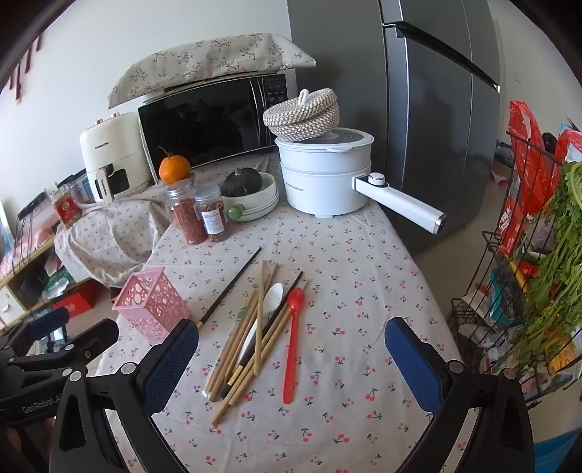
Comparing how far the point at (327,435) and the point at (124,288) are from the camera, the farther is the point at (124,288).
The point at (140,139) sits 21.5 inches from the camera.
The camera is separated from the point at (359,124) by 22.9 inches.
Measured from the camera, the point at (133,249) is 24.8 inches away.
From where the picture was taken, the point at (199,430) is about 7.8 inches away.
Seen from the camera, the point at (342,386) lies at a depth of 9.4 inches.
